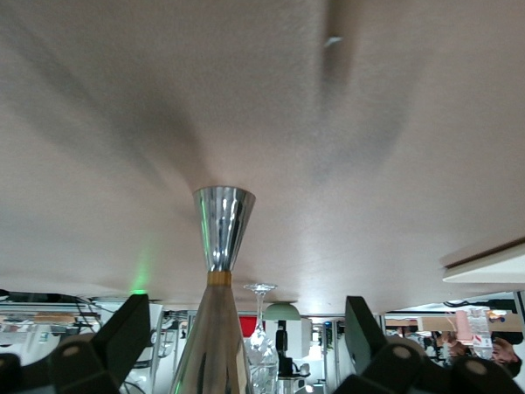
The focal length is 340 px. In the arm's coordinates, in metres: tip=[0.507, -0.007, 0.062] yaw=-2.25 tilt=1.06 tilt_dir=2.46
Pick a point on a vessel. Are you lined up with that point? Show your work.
Vessel: at (221, 229)
Spot straight below the gripper: (249, 179)
Error right in the image ≈ -0.018 m
Error up in the image ≈ -0.022 m
Image right, in the arm's axes = (cos(yaw), sin(yaw)) = (cos(-2.25), sin(-2.25)) = (-0.628, -0.778)
Image up, in the arm's axes = (-sin(yaw), cos(yaw)) = (0.778, -0.628)
Move = error right * image right + error up * image up = -0.018 * (-0.628, -0.778) + (-0.022) * (0.778, -0.628) = (-0.006, 0.028) m
Goal = tip + move = (0.507, -0.007) + (-0.006, 0.028) = (0.501, 0.021) m
Distance to move = sqrt((-0.006)^2 + 0.028^2) = 0.029 m
Lined up (within 0.02 m)? 0.029 >= 0.02, so no
